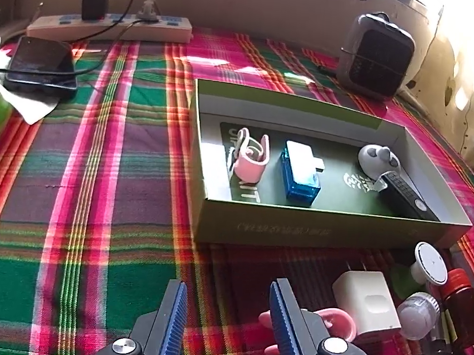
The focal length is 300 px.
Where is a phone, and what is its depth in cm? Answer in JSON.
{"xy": [36, 53], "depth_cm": 25.6}
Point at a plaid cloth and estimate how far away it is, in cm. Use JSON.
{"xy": [11, 251], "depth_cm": 14.0}
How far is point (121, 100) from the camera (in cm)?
25.2
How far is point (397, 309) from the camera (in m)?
0.161
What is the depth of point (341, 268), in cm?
18.7
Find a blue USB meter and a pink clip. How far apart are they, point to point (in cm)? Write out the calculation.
Blue USB meter: pixel (299, 162), depth ≈ 22.4 cm
Pink clip: pixel (252, 153), depth ≈ 21.6 cm
Difference in the image plane ≈ 3.7 cm
Depth difference = 22.4 - 21.6 = 0.8 cm
Straight-line distance = √(difference in the image plane² + depth difference²) = √(3.7² + 0.8²) = 3.8 cm
